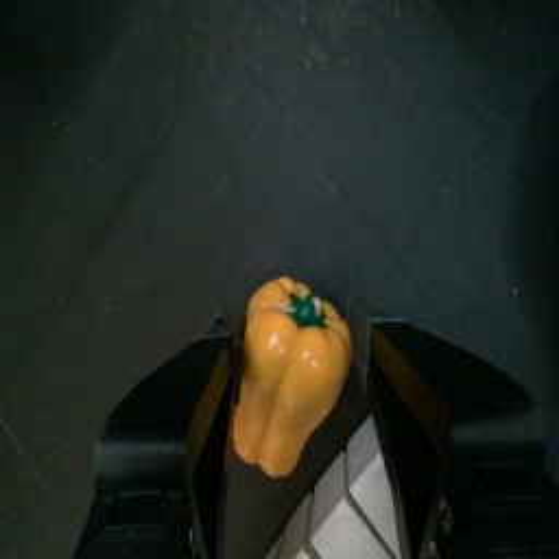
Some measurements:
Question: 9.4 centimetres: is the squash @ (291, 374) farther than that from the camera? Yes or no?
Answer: Yes

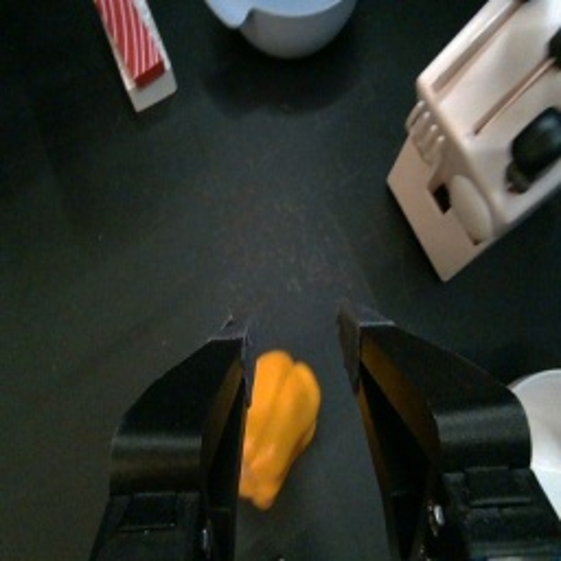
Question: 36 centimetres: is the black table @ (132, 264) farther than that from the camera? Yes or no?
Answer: No

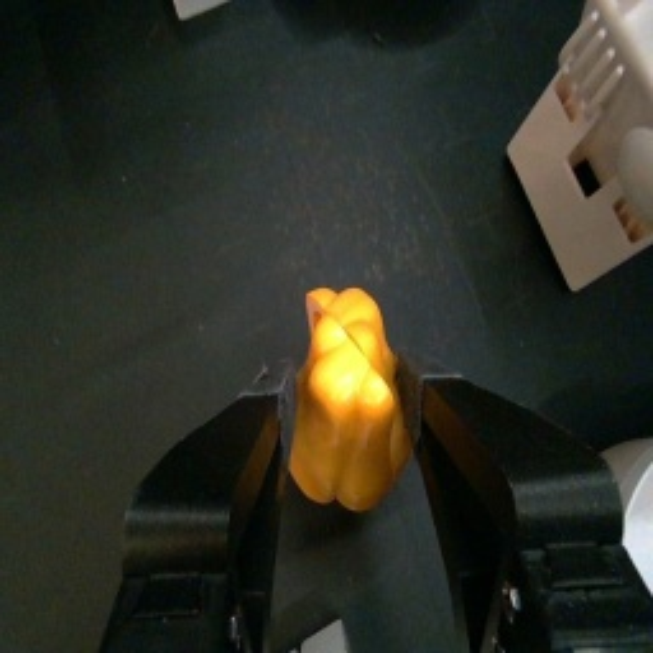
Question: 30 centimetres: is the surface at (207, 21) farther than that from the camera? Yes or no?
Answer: No

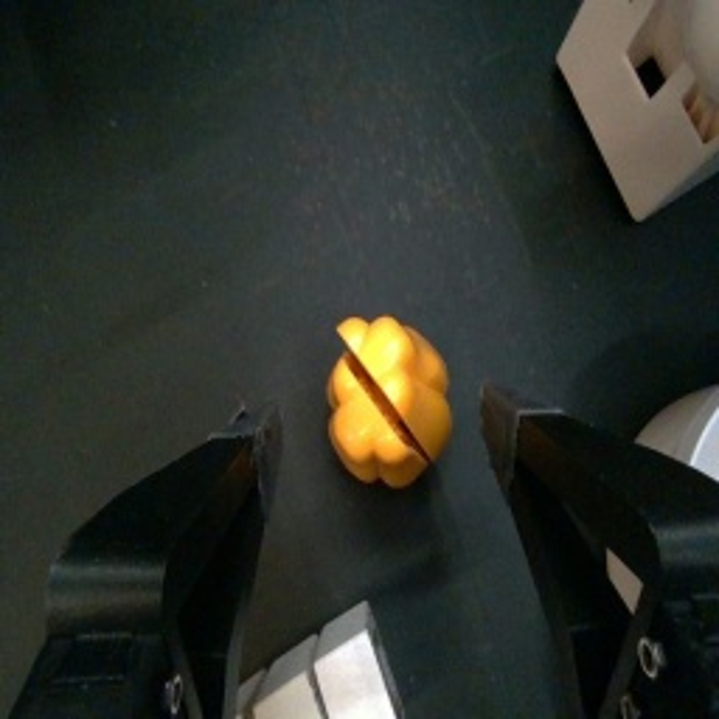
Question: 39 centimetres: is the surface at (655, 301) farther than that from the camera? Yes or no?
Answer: No

